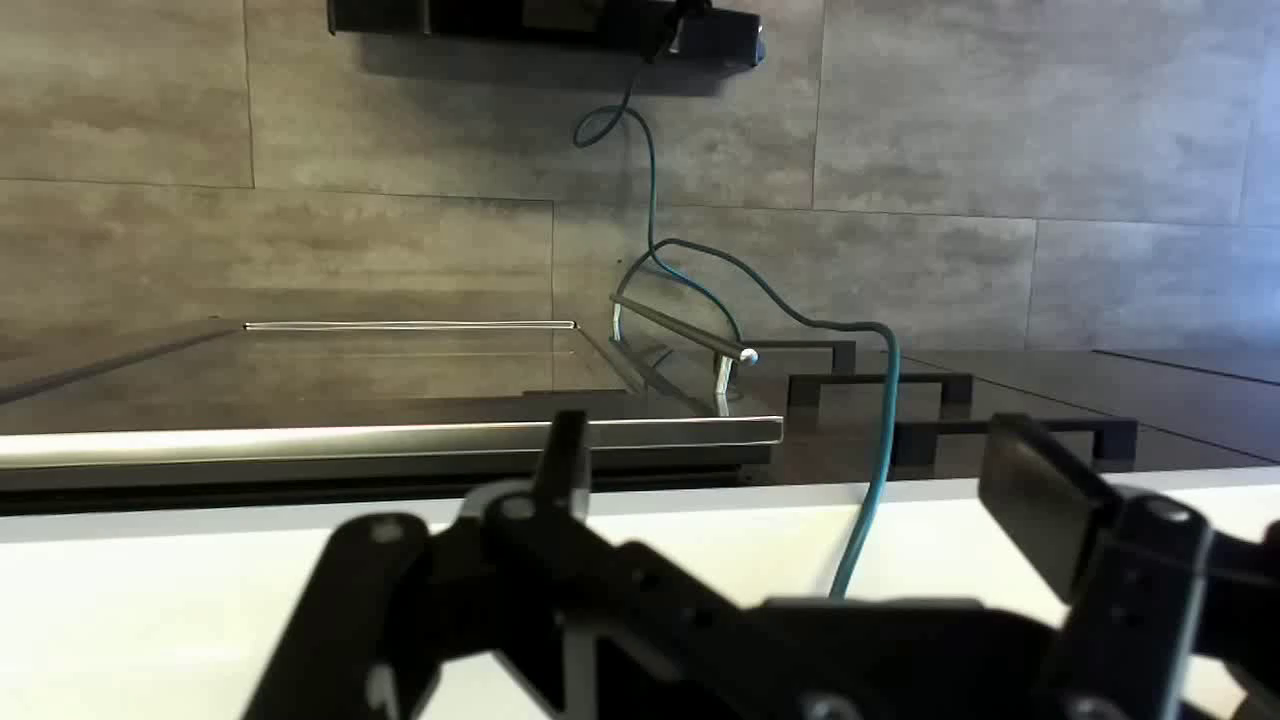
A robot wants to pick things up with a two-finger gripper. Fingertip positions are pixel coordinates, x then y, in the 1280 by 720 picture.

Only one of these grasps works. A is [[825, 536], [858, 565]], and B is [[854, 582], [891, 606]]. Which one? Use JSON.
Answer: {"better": "A", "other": "misses"}

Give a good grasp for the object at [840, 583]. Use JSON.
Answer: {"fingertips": [[833, 523], [871, 548]]}

